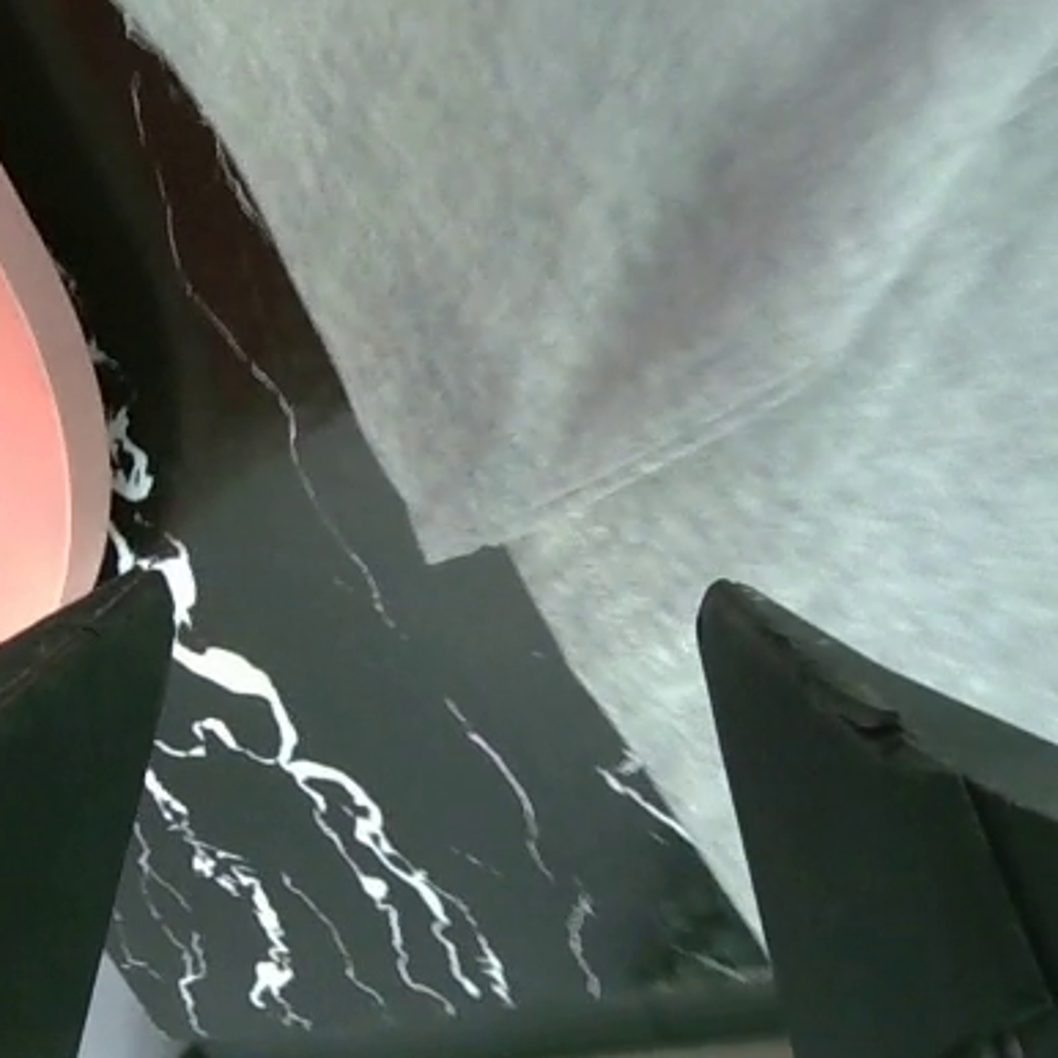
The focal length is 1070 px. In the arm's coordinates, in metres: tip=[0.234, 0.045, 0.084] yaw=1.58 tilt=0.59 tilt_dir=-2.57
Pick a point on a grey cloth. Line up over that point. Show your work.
Grey cloth: pixel (788, 195)
Spot straight below the gripper: (567, 427)
Error right in the image ≈ 0.037 m
Error up in the image ≈ 0.049 m
Image right, in the arm's axes = (cos(yaw), sin(yaw)) = (cos(1.58), sin(1.58)) = (-0.009, 1.000)
Image up, in the arm's axes = (-sin(yaw), cos(yaw)) = (-1.000, -0.009)
Move = error right × image right + error up × image up = 0.037 × (-0.009, 1.000) + 0.049 × (-1.000, -0.009) = (-0.049, 0.037) m
New position = tip + move = (0.234, 0.045) + (-0.049, 0.037) = (0.185, 0.082) m
Distance to move = √((-0.049)² + 0.037²) = 0.061 m
Lined up already (within 0.02 m)? 0.061 ≥ 0.02, so no
